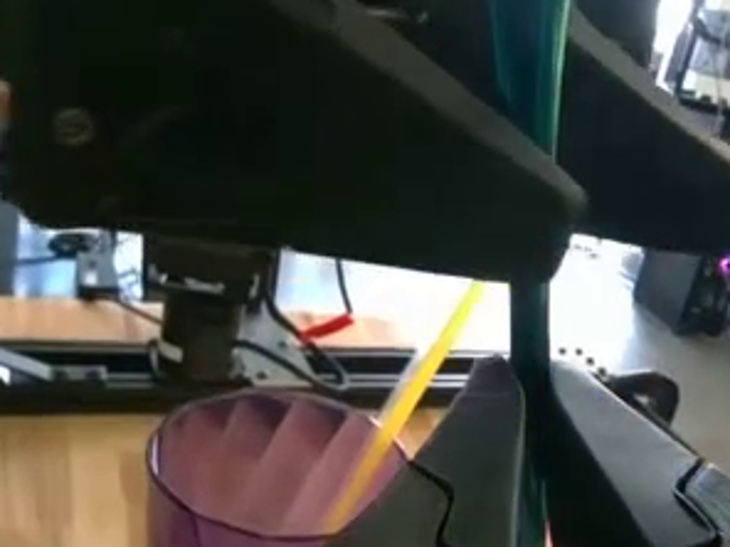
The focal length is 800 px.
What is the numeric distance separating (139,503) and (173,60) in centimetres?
42.9

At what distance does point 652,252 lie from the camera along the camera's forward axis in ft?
11.80

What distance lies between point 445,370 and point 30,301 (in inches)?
13.54

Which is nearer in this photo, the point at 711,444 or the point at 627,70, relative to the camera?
the point at 627,70

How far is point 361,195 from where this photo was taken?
0.09 meters

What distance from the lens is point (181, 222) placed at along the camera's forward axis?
0.11 metres

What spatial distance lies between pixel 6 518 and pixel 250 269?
0.708ft

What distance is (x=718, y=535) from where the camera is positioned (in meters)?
0.06

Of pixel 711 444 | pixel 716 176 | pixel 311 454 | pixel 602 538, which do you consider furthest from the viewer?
pixel 711 444

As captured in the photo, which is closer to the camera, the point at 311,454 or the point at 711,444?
the point at 311,454

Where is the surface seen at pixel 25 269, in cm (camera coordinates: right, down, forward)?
(-96.8, -1.1, 246.1)

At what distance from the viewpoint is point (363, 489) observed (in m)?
0.30

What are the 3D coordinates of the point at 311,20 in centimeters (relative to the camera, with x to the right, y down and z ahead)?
(-0.6, -2.8, 9.1)

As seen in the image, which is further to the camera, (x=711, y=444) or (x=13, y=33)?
(x=711, y=444)

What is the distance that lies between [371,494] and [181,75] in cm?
21.8

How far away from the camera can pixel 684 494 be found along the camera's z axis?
0.07 metres

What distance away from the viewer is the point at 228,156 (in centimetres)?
10.3

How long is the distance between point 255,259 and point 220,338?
0.06m

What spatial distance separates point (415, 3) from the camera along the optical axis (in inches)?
5.93

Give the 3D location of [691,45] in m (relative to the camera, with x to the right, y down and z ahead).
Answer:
(1.765, -1.236, 4.139)

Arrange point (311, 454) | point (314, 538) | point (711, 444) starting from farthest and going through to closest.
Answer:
point (711, 444) → point (311, 454) → point (314, 538)

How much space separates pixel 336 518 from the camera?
30.0cm

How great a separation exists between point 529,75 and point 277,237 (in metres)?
0.04
